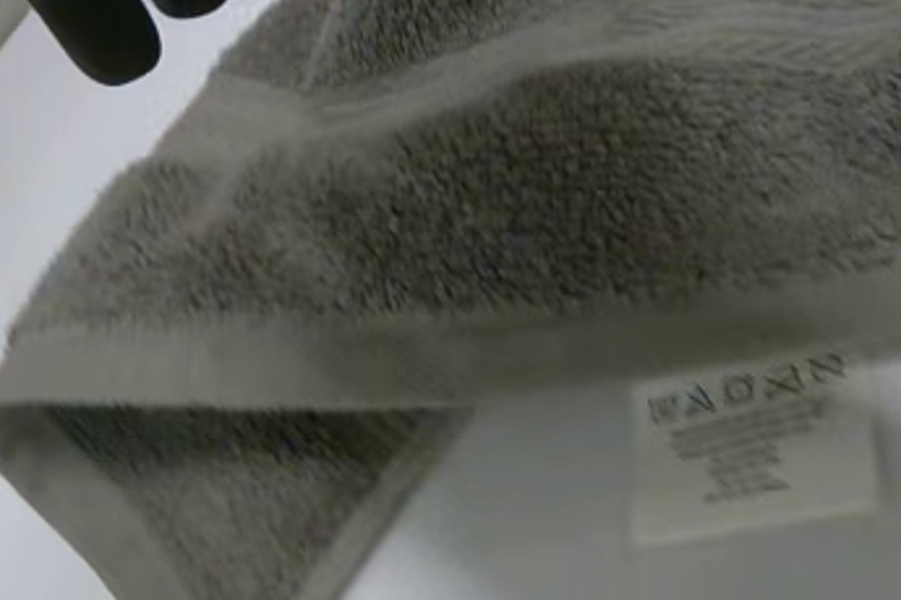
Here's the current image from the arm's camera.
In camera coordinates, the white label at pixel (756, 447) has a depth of 7.1 inches.
